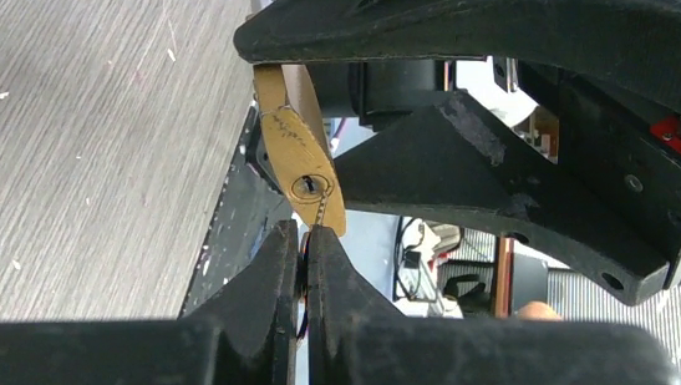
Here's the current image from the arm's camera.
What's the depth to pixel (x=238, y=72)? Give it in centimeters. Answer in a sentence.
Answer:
Pixel (x=238, y=72) lies at roughly 41.0 centimeters from the camera.
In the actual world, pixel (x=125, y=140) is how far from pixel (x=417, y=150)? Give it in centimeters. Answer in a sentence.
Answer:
The 3D distance between pixel (x=125, y=140) and pixel (x=417, y=150) comes to 17.9 centimeters.
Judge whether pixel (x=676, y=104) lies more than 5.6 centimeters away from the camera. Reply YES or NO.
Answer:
YES
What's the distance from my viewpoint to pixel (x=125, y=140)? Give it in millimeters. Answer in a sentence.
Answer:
The z-distance from the camera to pixel (x=125, y=140) is 300 millimeters.
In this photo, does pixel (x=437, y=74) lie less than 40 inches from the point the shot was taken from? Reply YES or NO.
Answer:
YES
